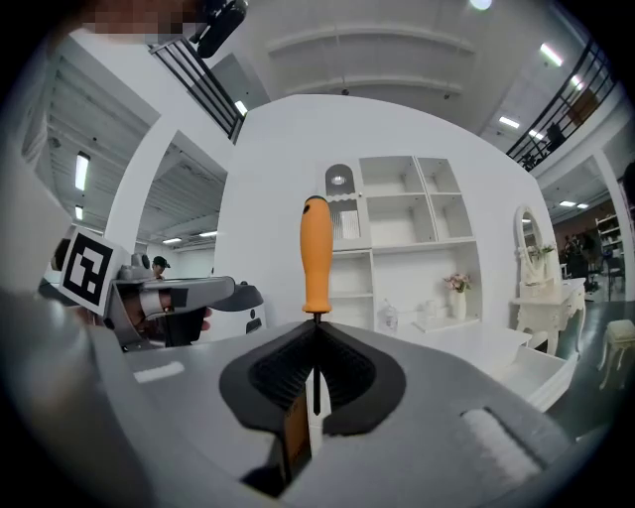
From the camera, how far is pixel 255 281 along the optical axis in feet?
3.83

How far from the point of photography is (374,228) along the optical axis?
102.9 centimetres

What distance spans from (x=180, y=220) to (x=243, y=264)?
3498 mm

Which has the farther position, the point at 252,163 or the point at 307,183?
the point at 252,163

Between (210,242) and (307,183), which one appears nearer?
(307,183)

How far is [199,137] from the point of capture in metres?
1.06

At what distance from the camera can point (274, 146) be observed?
137.2 centimetres

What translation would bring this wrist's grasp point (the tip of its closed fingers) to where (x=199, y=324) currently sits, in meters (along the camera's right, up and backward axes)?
(-0.136, -0.038, -0.038)

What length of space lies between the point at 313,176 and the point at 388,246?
0.86 metres

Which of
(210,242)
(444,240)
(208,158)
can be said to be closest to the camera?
(444,240)

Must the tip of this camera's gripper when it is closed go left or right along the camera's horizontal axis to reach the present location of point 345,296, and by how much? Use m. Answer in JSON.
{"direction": "right", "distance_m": 0.160}

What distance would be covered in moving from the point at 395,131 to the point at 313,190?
1.03 metres

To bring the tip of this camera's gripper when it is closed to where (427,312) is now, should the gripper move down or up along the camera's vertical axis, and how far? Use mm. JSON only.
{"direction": "down", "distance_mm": 324}

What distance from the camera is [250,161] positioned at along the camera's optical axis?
141.6cm

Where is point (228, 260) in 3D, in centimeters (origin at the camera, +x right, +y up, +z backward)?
(-82.0, -8.7, -127.1)

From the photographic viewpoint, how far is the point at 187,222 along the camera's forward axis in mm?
3227

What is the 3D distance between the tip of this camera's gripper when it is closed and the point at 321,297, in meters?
0.02

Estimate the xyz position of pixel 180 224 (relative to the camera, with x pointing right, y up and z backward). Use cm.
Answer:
(-380.1, 73.0, -327.0)

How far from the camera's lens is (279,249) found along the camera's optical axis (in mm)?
1155

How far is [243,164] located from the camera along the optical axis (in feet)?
4.72

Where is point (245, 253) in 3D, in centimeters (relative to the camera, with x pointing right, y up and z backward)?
(-62.3, -2.1, -123.1)

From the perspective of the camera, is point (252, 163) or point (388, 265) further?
point (252, 163)

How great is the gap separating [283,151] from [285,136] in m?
0.24

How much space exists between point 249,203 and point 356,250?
3.559 feet

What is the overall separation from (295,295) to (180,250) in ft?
18.85

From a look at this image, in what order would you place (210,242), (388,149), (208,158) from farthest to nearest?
(210,242), (208,158), (388,149)

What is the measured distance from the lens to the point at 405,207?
3.144 feet
